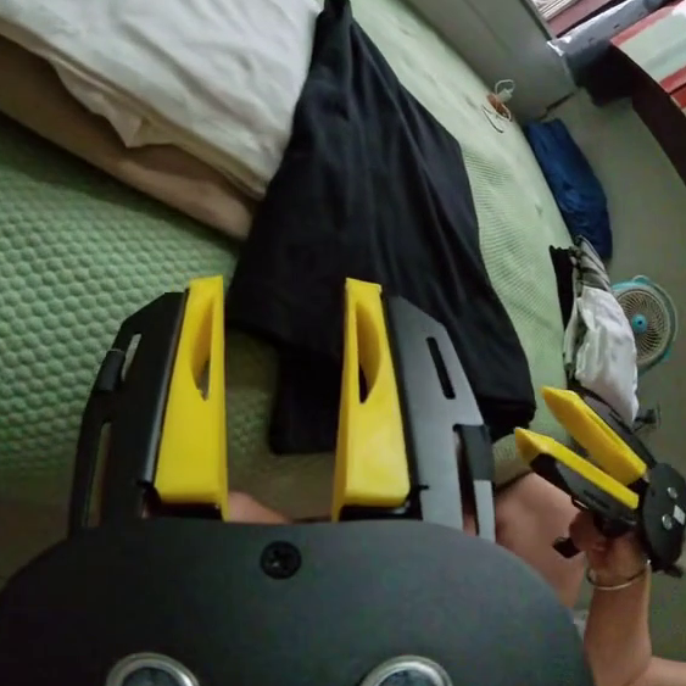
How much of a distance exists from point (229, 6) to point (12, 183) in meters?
0.226

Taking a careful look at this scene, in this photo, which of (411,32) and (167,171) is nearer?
(167,171)

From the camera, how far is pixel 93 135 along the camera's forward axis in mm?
135

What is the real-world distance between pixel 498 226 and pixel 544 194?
89.9cm

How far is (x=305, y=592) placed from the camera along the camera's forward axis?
0.154 feet

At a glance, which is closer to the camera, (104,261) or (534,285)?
(104,261)

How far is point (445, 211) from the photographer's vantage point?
1.291 feet

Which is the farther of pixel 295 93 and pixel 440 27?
pixel 440 27

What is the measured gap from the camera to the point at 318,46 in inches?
10.50

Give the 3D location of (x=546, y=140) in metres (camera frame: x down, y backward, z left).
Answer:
(-1.064, -1.530, -1.182)

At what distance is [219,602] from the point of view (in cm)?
4.3

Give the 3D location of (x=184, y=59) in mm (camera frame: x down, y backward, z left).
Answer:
(-176, -150, 94)

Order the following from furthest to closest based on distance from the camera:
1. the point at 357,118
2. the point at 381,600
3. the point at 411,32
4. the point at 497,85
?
1. the point at 497,85
2. the point at 411,32
3. the point at 357,118
4. the point at 381,600

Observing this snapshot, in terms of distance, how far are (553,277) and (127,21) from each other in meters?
0.939

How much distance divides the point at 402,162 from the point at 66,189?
1.082 feet

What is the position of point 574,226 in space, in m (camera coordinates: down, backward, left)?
(-0.525, -1.423, -1.155)

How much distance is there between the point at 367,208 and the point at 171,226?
0.160 m

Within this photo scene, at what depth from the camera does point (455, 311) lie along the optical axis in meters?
0.356

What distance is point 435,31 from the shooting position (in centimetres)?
115.4

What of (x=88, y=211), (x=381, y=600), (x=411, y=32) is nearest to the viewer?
(x=381, y=600)

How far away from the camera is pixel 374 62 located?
34.0 cm

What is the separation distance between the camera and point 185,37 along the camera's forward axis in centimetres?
15.0

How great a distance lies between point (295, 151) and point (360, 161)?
0.265 ft
